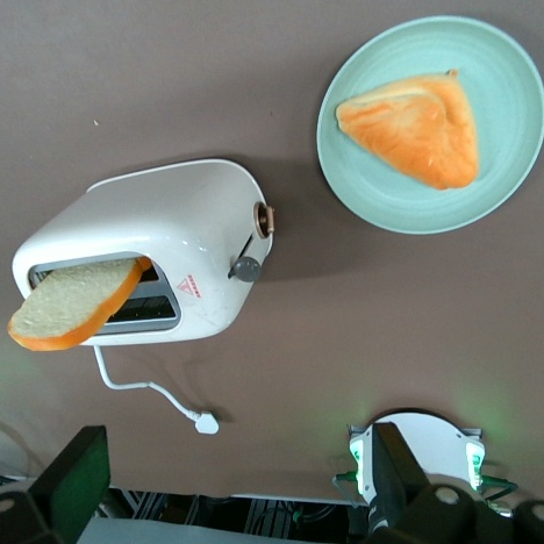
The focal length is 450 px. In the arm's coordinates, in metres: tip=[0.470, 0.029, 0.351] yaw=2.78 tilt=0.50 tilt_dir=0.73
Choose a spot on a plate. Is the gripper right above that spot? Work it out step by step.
Plate: pixel (498, 73)
Spot straight below the gripper: (346, 137)
Offset right in the picture ≈ 0.124 m
Offset up in the picture ≈ 0.059 m
Picture right, in the arm's axes = (cos(yaw), sin(yaw)) = (cos(2.78), sin(2.78)) = (-0.935, 0.354)
Picture up, in the arm's axes = (-sin(yaw), cos(yaw)) = (-0.354, -0.935)
Move = offset right × picture right + offset up × picture up = 0.124 × (-0.935, 0.354) + 0.059 × (-0.354, -0.935) = (-0.137, -0.011) m
Goal = tip + move = (0.470, 0.029) + (-0.137, -0.011) = (0.333, 0.018) m
Length of the move = √((-0.137)² + (-0.011)²) = 0.137 m
Lined up (within 0.02 m)? 0.137 ≥ 0.02, so no
